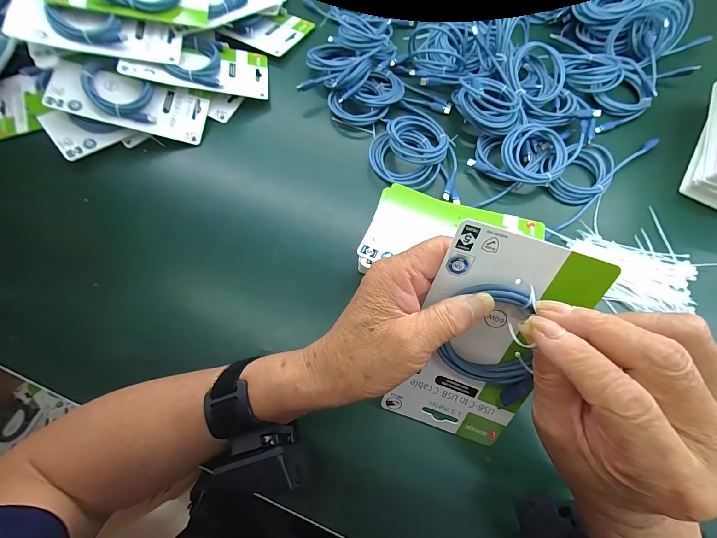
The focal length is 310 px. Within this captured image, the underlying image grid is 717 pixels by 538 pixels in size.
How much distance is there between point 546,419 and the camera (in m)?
0.178

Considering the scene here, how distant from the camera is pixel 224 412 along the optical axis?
0.214 metres

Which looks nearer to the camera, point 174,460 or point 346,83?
point 174,460

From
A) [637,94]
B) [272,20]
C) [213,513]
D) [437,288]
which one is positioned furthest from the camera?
[272,20]

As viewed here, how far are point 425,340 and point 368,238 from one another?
0.168m

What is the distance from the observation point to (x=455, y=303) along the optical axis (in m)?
0.199

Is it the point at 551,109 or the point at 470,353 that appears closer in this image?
the point at 470,353

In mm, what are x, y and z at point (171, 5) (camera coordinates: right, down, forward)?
(-249, -351, 418)

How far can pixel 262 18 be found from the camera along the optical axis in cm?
49.8

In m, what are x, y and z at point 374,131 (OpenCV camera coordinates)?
(0.022, -0.192, 0.436)

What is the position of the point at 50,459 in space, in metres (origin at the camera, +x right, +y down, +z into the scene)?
(-0.218, 0.135, 0.221)

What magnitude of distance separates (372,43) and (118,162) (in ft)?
1.251

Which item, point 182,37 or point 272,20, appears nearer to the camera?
point 182,37

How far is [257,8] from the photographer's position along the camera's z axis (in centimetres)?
46.9

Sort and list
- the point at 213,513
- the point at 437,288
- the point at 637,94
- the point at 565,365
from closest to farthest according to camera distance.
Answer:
1. the point at 565,365
2. the point at 437,288
3. the point at 213,513
4. the point at 637,94

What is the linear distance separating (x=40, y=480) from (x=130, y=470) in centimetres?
5.9

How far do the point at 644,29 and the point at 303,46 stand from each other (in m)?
0.500

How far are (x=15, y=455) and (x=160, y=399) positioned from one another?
0.374 feet

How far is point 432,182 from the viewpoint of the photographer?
1.360ft

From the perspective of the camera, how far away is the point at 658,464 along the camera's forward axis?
0.128m

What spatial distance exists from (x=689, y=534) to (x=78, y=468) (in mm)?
394

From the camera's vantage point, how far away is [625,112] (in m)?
0.431

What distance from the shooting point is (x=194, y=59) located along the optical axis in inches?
16.67
